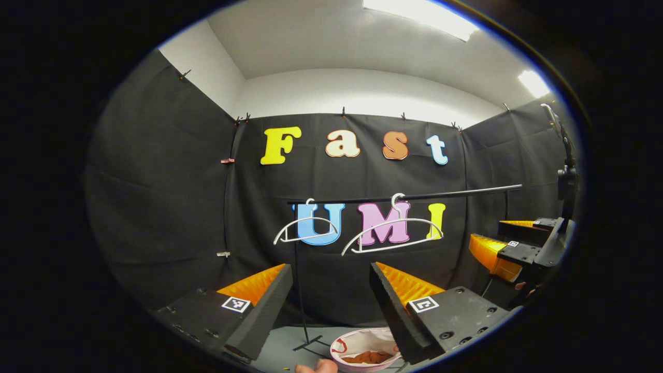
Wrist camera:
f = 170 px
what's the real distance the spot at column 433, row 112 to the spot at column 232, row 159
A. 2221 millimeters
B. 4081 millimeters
A
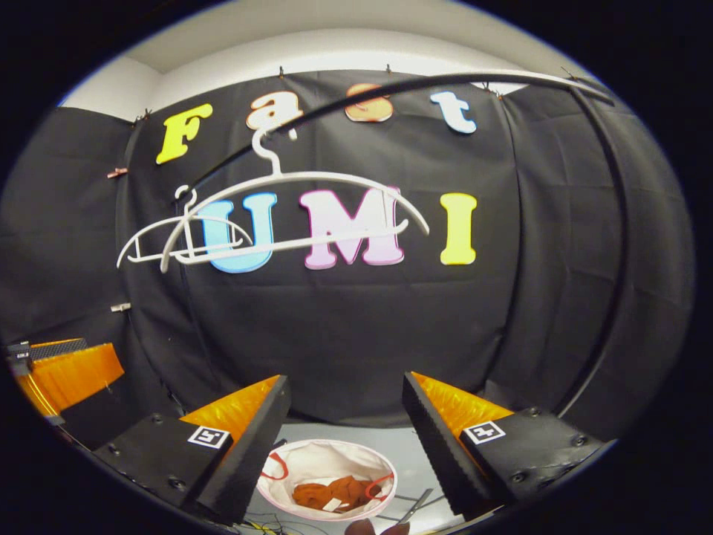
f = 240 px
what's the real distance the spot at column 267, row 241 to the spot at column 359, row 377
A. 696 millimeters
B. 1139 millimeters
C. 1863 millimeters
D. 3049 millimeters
A
